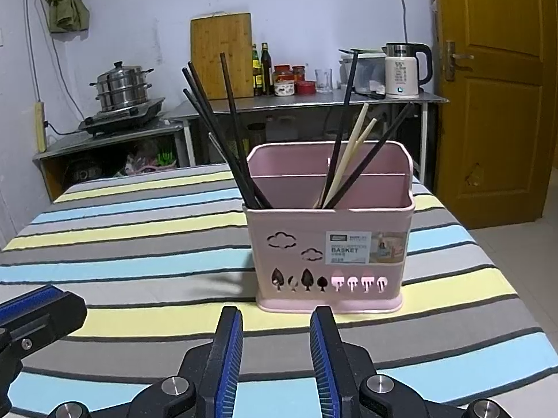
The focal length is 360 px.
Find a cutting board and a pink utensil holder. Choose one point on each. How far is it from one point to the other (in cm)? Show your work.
Cutting board: at (213, 34), depth ≈ 150.5 cm
Pink utensil holder: at (341, 257), depth ≈ 29.9 cm
Difference in the image plane ≈ 102.0 cm
Depth difference = 150.5 - 29.9 = 120.6 cm
Distance = √(difference in the image plane² + depth difference²) = √(102.0² + 120.6²) = 158.0 cm
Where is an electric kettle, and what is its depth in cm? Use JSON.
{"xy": [401, 65], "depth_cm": 121.9}
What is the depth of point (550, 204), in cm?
185.6
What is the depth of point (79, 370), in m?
0.279
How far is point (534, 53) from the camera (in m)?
1.226
